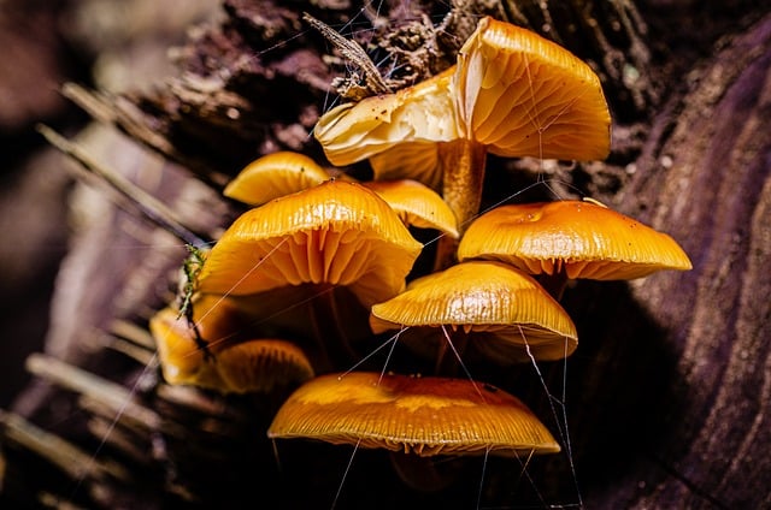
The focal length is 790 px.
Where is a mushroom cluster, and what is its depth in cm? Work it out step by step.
Pixel: (372, 253)
Endpoints: (217, 390), (607, 116)
Size in the image = sqrt((607 - 217)**2 + (390 - 116)**2) = 477 px
Actual size ~ 7.9 cm
Depth = focal length * actual size / size in the image = 790 * 7.9 / 477 = 13.1 cm
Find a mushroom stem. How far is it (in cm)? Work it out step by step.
Pixel: (460, 190)
Endpoints: (448, 266), (468, 140)
Size in the image = sqrt((468 - 448)**2 + (266 - 140)**2) = 128 px
Actual size ~ 2.3 cm
Depth = focal length * actual size / size in the image = 790 * 2.3 / 128 = 14.2 cm
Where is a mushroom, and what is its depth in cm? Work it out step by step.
Pixel: (478, 116)
Endpoints: (324, 147), (601, 89)
Size in the image = sqrt((601 - 324)**2 + (147 - 89)**2) = 283 px
Actual size ~ 4.8 cm
Depth = focal length * actual size / size in the image = 790 * 4.8 / 283 = 13.4 cm
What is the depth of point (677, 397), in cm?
14.3
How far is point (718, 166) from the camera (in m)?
0.159
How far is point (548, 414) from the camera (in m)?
0.144
